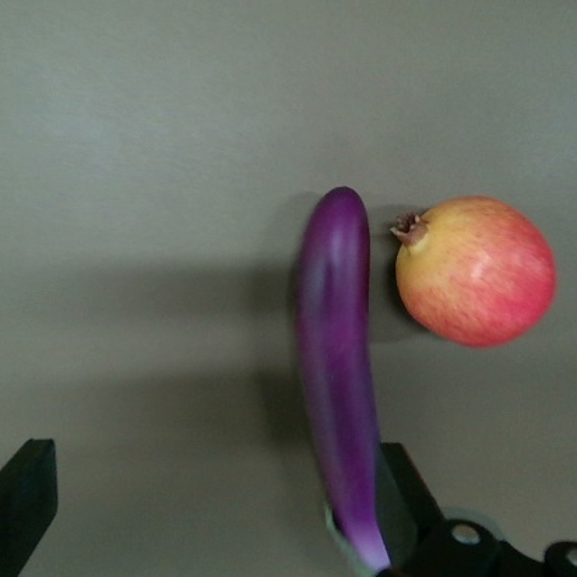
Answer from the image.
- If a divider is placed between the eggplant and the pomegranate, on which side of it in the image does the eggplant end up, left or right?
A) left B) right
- A
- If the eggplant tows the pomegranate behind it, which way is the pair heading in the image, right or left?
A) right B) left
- B
